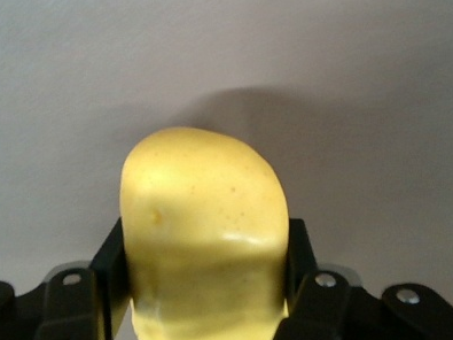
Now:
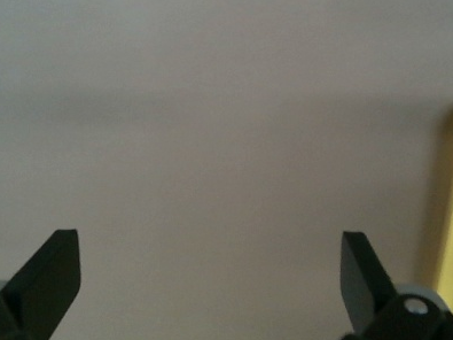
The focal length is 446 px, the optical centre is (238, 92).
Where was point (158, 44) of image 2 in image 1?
[449, 74]
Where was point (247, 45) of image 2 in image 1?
out of view
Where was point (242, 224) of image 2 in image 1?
out of view
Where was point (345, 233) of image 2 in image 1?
on the gripper
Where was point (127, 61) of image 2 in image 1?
[365, 126]
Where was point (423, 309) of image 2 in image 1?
on the gripper
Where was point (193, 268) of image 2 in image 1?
out of view
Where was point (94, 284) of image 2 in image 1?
out of view
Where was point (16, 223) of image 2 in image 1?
out of view
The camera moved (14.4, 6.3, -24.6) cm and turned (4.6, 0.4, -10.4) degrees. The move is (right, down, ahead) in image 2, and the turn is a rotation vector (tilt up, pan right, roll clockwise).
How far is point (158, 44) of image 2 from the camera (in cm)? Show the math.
Match in image 1: (449, 74)
Lens distortion: small
Corrected for the turn = (449, 74) rotated by (-4.6, -0.4, 10.4) degrees = (442, 148)
Parallax in x = 442 - 158 = 284 px
Pixels from centre = 442 - 238 = 204 px
Depth = (focal length * move right - pixels from centre * move ahead) / parallax = (446 * 14.4 - 204 * (-24.6)) / 284 = (6422.4 - (-5018.4)) / 284 = 11440.8 / 284 = 40.3 cm
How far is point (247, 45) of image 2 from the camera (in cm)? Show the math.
Match in image 1: out of view, so can't triangulate
Depth ~ 39.1 cm
